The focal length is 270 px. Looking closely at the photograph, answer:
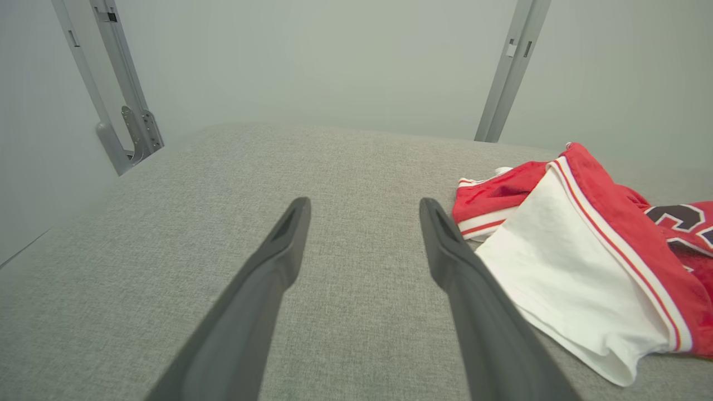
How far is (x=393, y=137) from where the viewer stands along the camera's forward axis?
1.334 ft

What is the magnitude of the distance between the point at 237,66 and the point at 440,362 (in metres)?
0.701

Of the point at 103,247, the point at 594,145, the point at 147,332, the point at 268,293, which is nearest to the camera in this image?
the point at 268,293

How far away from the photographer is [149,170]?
30.8cm

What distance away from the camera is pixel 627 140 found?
0.676 m

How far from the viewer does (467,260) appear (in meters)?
0.081

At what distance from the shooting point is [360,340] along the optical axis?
0.171 metres

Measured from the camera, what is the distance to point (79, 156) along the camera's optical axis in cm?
56.5

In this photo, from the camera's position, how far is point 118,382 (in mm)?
143

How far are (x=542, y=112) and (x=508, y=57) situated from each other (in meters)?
0.166

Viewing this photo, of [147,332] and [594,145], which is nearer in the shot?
[147,332]

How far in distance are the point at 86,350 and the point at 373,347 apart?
6.86 inches

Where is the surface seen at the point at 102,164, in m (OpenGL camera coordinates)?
(-0.604, 0.071, -0.619)

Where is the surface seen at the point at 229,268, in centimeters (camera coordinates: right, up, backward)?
(-9.7, -5.6, -20.4)

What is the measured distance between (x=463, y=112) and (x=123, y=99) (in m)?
0.861

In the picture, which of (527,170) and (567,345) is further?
(527,170)

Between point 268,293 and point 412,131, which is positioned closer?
point 268,293

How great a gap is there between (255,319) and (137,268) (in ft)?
0.639

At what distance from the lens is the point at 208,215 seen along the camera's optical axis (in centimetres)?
24.8

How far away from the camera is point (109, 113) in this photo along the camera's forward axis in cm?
63.8

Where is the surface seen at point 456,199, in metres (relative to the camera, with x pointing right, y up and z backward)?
(0.099, -0.006, -0.271)

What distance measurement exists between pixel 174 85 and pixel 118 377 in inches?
28.14

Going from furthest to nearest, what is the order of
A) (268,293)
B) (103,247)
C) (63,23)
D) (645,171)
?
(63,23), (645,171), (103,247), (268,293)
